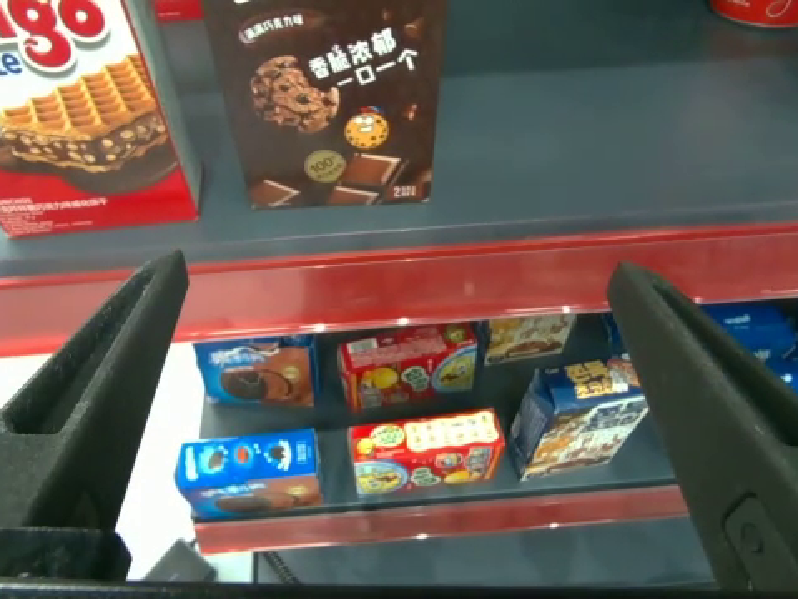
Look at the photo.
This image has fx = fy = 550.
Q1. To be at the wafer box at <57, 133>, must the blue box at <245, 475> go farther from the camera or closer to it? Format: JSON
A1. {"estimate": "closer"}

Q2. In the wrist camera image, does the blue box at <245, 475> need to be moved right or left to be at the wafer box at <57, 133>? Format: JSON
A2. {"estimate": "left"}

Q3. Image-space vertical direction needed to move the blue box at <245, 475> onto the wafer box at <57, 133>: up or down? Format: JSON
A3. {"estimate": "up"}

